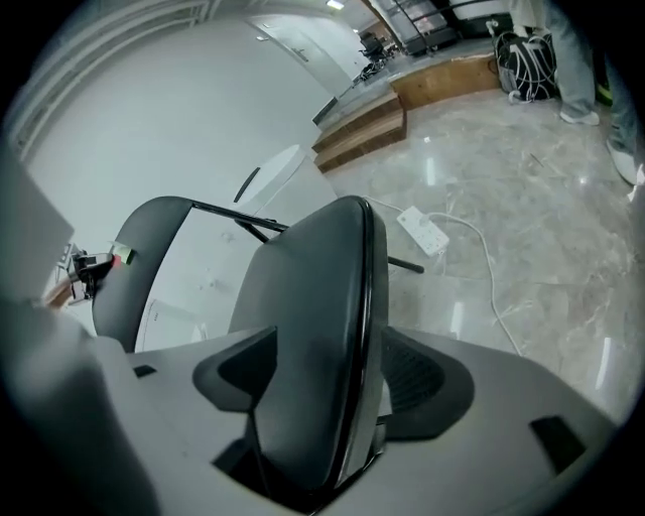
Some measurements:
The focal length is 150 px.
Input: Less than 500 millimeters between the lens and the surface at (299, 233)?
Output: Yes.
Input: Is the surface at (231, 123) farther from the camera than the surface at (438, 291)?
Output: Yes.
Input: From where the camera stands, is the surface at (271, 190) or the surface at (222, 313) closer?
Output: surface at (271, 190)
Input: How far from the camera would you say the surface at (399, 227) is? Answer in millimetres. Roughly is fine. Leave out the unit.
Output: 585
